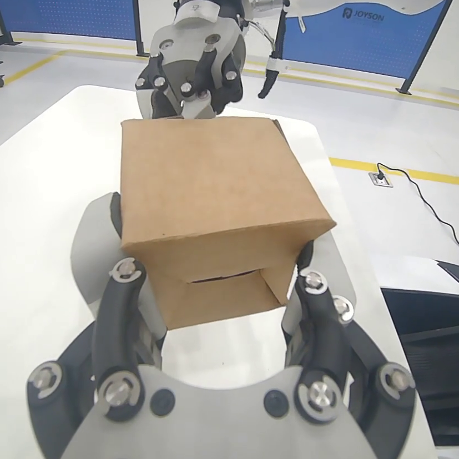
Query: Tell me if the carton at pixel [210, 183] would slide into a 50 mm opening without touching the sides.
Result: no
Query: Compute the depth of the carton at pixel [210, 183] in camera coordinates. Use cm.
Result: Roughly 10.7 cm from the viewpoint.
